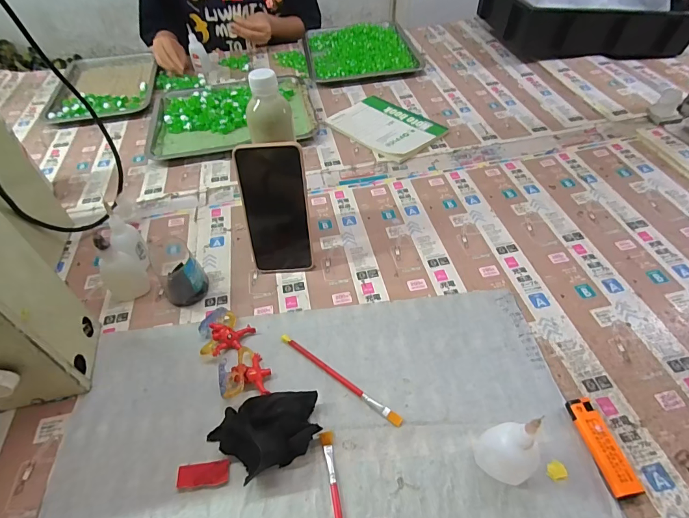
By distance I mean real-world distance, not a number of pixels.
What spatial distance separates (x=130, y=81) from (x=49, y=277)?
2.238 ft

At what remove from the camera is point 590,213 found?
54.2cm

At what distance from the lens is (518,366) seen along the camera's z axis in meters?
0.40

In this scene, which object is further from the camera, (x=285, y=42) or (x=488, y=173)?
(x=285, y=42)

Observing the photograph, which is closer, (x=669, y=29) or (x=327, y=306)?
(x=327, y=306)

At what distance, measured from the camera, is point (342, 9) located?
184.0 cm

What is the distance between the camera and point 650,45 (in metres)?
0.84

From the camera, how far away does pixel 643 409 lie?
363mm

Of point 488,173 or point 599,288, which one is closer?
point 599,288

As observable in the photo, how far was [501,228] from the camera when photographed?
20.96 inches

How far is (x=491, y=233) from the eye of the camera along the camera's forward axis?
20.73 inches

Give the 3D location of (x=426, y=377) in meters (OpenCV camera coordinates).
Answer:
(0.085, 0.122, 0.394)

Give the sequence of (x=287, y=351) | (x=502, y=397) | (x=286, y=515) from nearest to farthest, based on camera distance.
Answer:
1. (x=286, y=515)
2. (x=502, y=397)
3. (x=287, y=351)

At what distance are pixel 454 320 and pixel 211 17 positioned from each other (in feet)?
3.14

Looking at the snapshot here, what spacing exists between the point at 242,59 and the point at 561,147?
0.74 meters

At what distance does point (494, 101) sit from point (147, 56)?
2.792ft

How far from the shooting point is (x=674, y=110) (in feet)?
2.18

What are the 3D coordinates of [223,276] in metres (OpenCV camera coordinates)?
(-0.157, 0.022, 0.495)

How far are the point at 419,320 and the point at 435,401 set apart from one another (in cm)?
9.5

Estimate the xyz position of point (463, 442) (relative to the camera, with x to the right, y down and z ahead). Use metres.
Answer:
(0.110, 0.169, 0.350)

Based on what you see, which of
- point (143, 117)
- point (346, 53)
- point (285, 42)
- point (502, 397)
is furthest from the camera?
point (285, 42)

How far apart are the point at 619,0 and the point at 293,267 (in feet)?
3.57

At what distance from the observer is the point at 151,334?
44.0 cm
